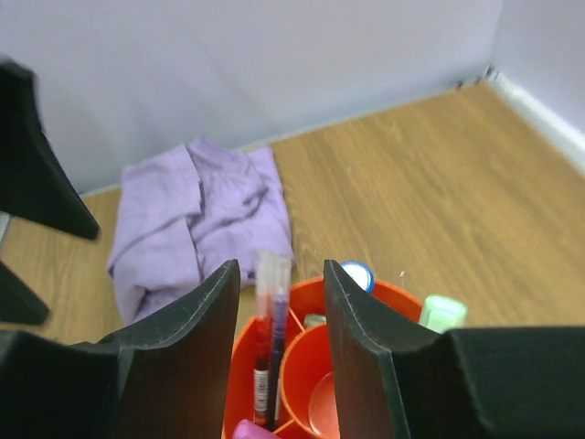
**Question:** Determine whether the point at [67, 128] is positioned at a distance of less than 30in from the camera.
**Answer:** Yes

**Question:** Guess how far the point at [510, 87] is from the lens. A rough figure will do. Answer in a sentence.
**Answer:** The point at [510, 87] has a depth from the camera of 20in.

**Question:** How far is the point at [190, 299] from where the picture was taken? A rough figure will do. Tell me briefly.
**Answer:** The depth at the point at [190, 299] is 4in.

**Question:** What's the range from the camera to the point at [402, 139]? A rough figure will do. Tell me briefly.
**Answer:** The depth of the point at [402, 139] is 18in.

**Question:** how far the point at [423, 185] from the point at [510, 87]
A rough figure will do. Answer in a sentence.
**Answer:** The real-world distance between the point at [423, 185] and the point at [510, 87] is approximately 10in.

